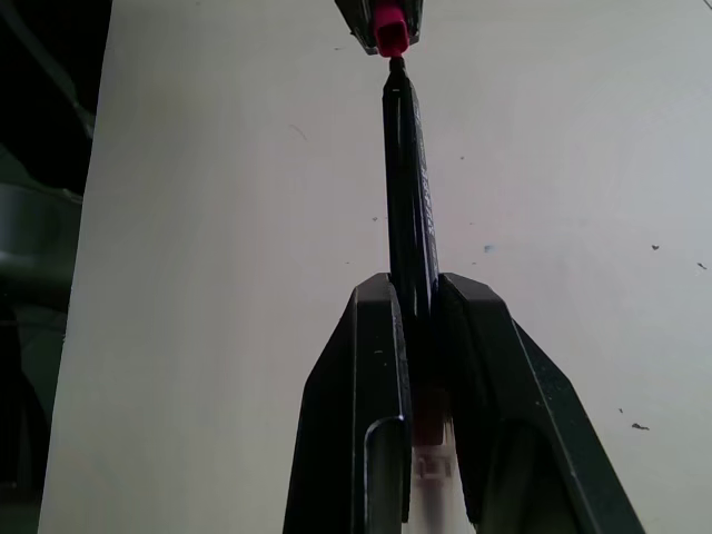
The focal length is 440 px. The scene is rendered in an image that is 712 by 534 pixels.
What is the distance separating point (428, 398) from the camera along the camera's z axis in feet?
0.262

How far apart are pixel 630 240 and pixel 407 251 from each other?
167 mm

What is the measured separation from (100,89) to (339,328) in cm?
25.6

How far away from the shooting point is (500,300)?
0.077 meters

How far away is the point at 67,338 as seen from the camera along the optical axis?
0.185 m

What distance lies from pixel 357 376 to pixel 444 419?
0.026m

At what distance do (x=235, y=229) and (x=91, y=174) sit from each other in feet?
0.283

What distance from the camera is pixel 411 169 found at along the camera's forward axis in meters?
0.100

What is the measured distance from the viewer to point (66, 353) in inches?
7.13

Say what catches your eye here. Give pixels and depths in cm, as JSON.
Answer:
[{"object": "marker", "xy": [405, 189], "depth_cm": 9.8}]

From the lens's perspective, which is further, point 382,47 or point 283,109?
point 283,109

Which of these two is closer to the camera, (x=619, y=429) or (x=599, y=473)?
(x=599, y=473)

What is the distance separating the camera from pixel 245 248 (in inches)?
8.07

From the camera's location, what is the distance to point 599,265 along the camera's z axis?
20.0 centimetres

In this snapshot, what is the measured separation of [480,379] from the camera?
0.063m

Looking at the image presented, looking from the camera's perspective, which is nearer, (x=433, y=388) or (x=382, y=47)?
(x=433, y=388)

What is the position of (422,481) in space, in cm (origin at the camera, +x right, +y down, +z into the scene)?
(1.3, 3.9, 7.9)

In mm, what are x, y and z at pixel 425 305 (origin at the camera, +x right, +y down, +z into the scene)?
(15, 8, 87)
